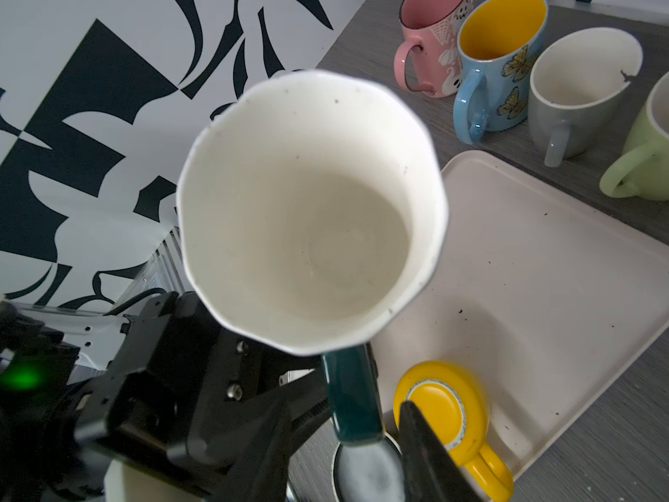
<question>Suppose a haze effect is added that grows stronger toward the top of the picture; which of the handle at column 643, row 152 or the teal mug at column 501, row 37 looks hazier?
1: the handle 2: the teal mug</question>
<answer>2: the teal mug</answer>
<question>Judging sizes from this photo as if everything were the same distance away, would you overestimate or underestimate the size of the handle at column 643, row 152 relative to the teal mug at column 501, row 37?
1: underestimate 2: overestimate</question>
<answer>2: overestimate</answer>
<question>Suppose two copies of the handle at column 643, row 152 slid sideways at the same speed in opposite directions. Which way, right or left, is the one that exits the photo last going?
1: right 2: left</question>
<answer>2: left</answer>
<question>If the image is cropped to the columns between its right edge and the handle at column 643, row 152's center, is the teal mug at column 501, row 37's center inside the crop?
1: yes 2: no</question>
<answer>2: no</answer>
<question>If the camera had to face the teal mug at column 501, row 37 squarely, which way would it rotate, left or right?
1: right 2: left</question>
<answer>1: right</answer>
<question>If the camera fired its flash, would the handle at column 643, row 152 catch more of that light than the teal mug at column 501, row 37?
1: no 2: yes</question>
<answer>2: yes</answer>
